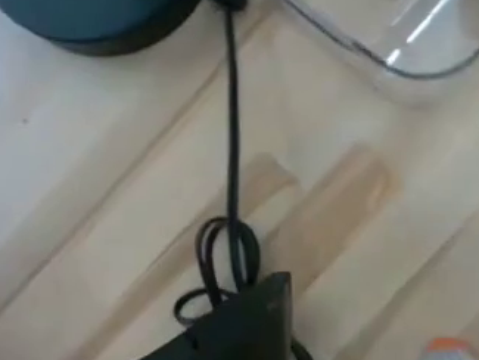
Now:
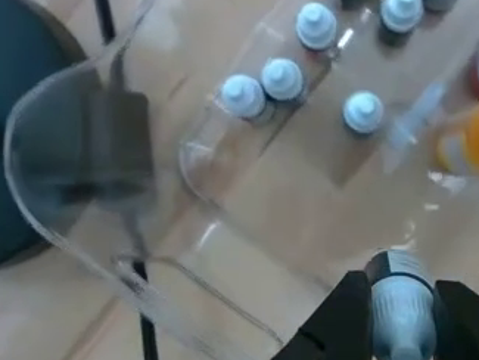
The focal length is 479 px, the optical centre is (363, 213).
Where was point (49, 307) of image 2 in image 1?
[155, 89]
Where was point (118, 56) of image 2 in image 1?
out of view
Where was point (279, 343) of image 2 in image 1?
[336, 127]
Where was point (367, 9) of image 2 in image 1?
out of view
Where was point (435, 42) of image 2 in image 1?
out of view
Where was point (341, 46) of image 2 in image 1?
out of view
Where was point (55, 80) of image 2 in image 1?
out of view
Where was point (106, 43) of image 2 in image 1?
out of view
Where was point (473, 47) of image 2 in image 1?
out of view
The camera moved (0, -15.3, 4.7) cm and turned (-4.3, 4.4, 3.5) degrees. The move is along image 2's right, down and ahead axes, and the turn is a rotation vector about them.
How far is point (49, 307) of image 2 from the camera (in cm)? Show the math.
Same point in image 1: (155, 89)
Lens distortion: small
Without the rotation = (155, 89) rotated by (4.3, -4.4, -3.5) degrees = (95, 59)
Shift in y = 59 - 307 = -248 px
Pixels from centre = 59 - 213 = -154 px
Depth = (focal length × move down - pixels from centre × move ahead) / shift = (479 × (-15.3) - (-154) × 4.7) / (-248) = (-7328.7 - (-723.8)) / (-248) = -6604.9 / (-248) = 26.6 cm
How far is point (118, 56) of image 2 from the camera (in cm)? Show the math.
Same point in image 1: out of view, so can't triangulate
Estimated depth ≈ 25.2 cm
